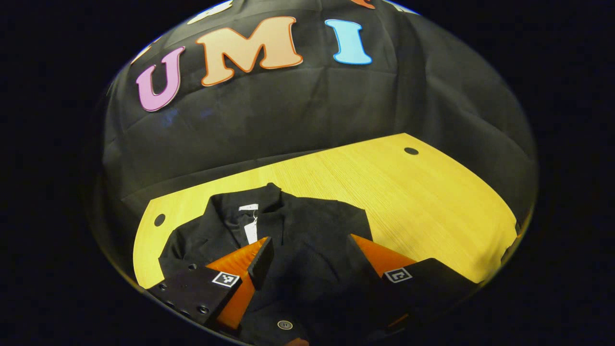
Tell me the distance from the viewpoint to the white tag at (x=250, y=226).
Around 9.5 in.
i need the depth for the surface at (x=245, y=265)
It's about 3.2 in away.
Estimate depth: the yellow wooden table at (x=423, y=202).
Maybe 9.3 in.
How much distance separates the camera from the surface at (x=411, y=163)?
Estimated at 13.6 in.
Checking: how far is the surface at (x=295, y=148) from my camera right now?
Roughly 21.6 in.
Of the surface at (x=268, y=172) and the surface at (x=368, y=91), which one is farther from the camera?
That's the surface at (x=368, y=91).
